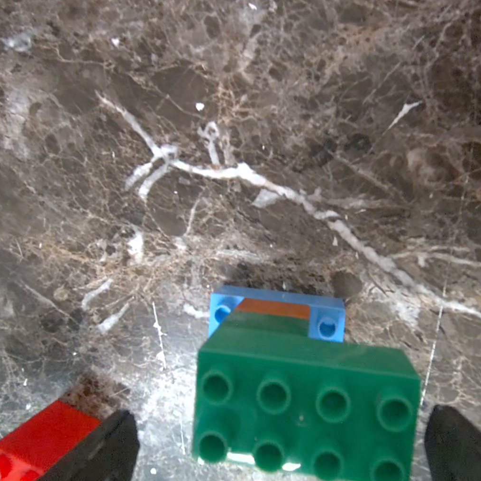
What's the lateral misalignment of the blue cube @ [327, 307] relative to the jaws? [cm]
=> 2.0 cm right.
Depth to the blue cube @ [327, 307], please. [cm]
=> The blue cube @ [327, 307] sits about 15.2 cm away.
